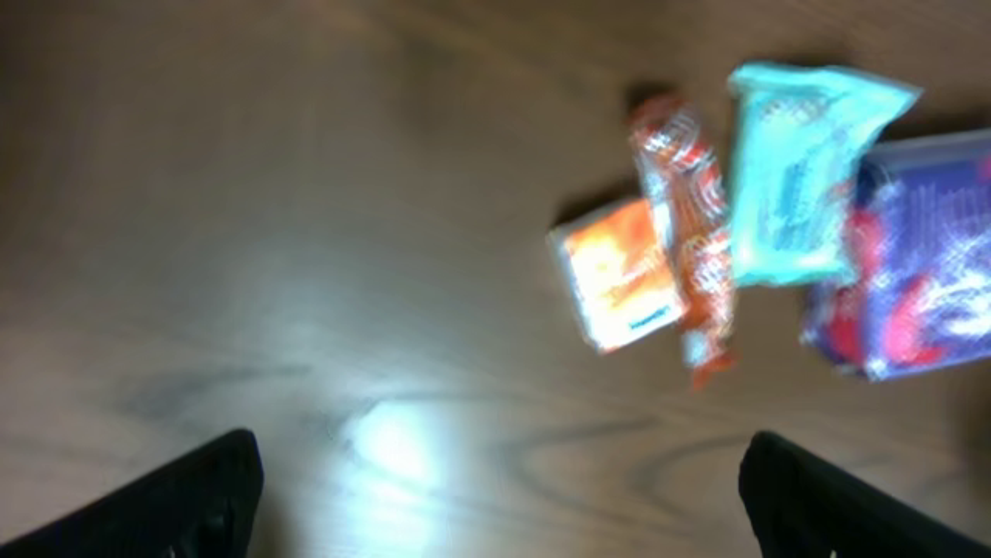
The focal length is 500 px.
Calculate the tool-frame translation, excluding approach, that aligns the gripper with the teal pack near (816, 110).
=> 16.6 centimetres right, then 3.7 centimetres up
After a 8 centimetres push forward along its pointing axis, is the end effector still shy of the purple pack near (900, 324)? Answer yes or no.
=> Yes
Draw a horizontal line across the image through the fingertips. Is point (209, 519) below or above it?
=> Below
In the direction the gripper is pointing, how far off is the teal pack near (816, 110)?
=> Roughly 20.3 centimetres
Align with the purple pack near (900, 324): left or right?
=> Right
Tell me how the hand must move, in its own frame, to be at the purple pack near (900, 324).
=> 22.2 centimetres right, then 7.1 centimetres down, then 16.6 centimetres forward
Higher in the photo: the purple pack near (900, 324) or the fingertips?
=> The purple pack near (900, 324)
